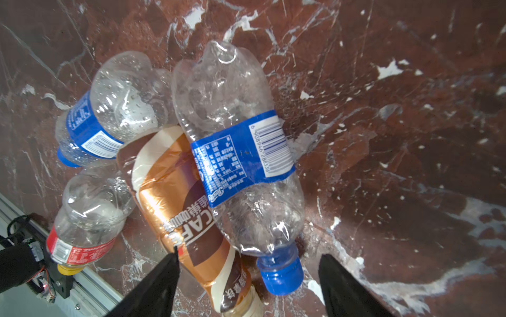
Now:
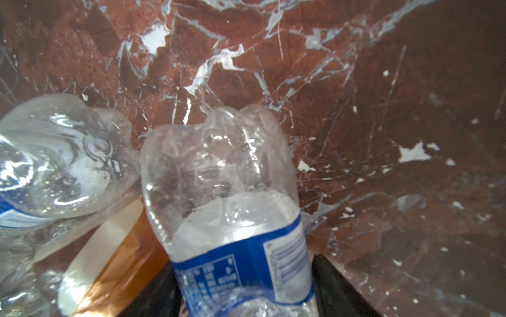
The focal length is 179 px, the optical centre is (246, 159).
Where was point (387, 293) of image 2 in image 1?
[377, 194]
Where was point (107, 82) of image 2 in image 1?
[158, 56]
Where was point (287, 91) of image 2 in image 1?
[290, 39]
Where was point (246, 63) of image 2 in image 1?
[259, 23]
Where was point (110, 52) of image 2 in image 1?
[161, 33]
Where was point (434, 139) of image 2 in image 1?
[404, 56]
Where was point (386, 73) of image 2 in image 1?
[362, 12]
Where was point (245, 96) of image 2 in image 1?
[258, 48]
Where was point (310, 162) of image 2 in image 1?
[309, 91]
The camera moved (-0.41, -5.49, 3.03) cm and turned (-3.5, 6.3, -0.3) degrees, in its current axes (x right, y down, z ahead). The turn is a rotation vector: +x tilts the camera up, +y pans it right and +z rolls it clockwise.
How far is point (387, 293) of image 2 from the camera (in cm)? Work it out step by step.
In image 1: (377, 194)
Lens distortion: small, but non-square pixels can throw off triangulation
Depth by eye ≈ 9.8 cm
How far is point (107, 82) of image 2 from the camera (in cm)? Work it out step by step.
In image 1: (158, 56)
Lens distortion: small, but non-square pixels can throw off triangulation
Depth by eye ≈ 13.1 cm
